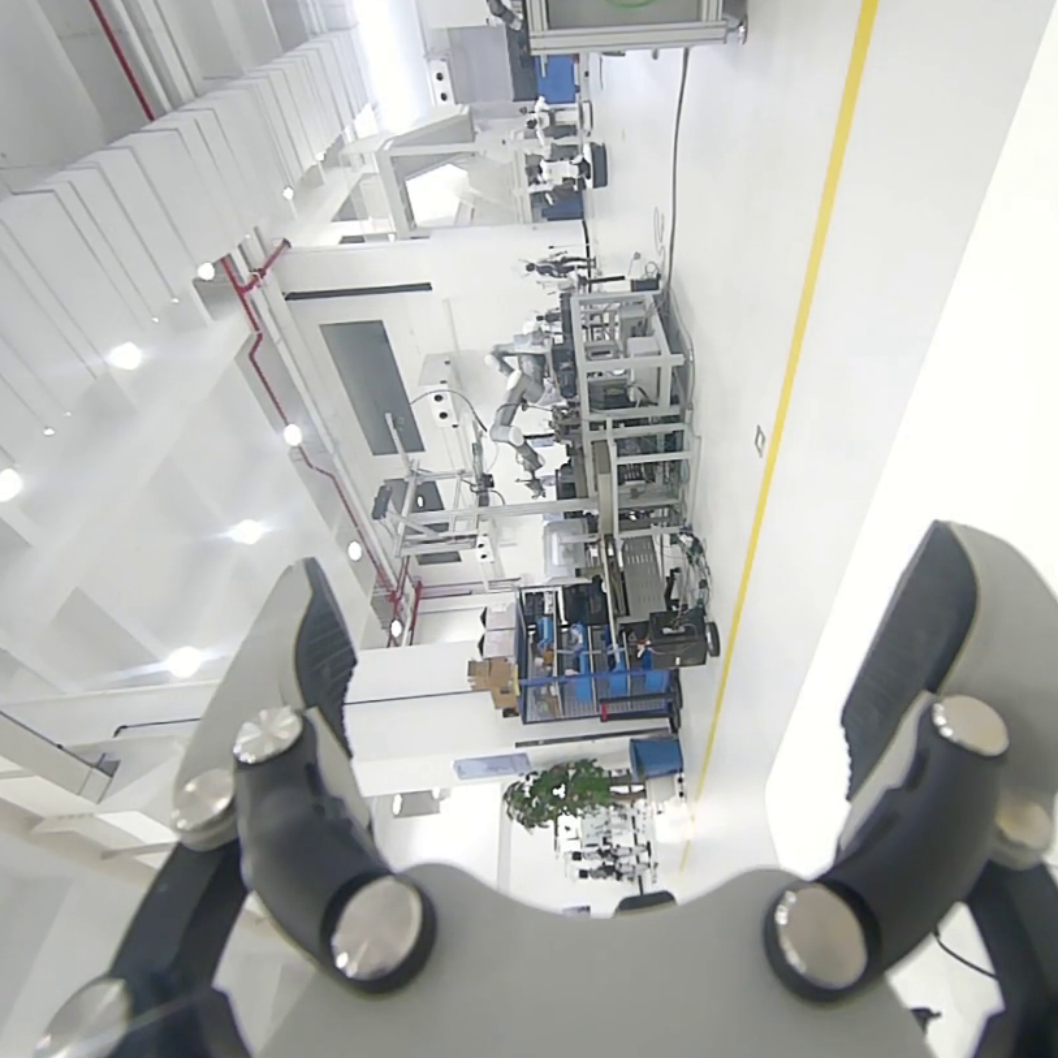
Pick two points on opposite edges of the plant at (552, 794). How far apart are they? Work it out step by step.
Real size ≈ 115.2 cm
Edges: (507, 810), (609, 775)
Size in the image = √((609 - 507)² + (810 - 775)²) = 108 px
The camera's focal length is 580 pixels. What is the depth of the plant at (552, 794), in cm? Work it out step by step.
Distance from the camera = focal length × real size / size in the image = 580 × 115.2 / 108 = 618.7 cm
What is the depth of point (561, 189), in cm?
605.5
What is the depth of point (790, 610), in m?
2.621
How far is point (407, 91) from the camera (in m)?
5.802
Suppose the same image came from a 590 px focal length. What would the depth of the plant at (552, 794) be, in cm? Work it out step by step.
Distance from the camera = focal length × real size / size in the image = 590 × 115.2 / 108 = 629.3 cm
